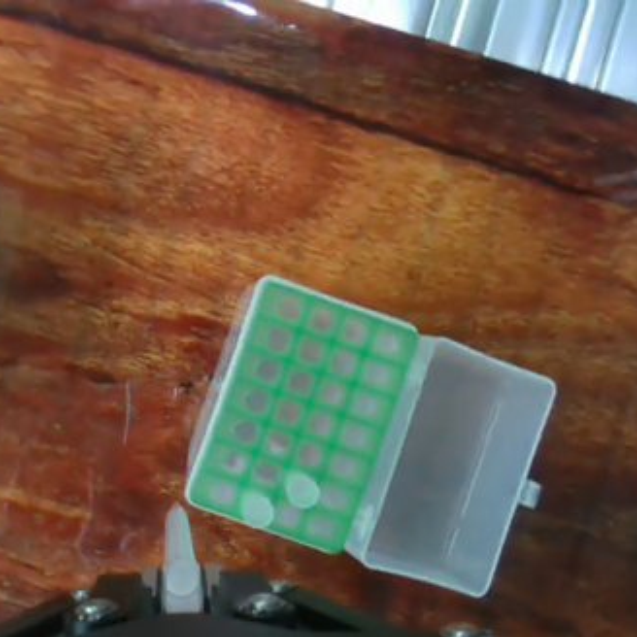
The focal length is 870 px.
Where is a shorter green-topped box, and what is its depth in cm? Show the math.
Position in the image: (348, 449)
Endpoints: (214, 384), (535, 496)
Apparent size = √((535 - 214)² + (496 - 384)²) = 340 px
Actual size ≈ 18.6 cm
Depth = focal length · actual size / apparent size = 870 · 18.6 / 340 = 47.6 cm
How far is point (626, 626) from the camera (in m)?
0.60
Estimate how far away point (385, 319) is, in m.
0.44
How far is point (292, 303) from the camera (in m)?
0.44
